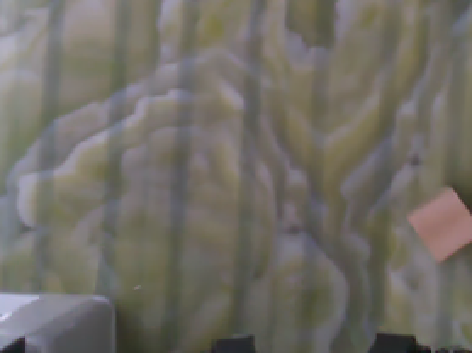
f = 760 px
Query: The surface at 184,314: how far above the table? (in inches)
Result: approximately 0.0 in
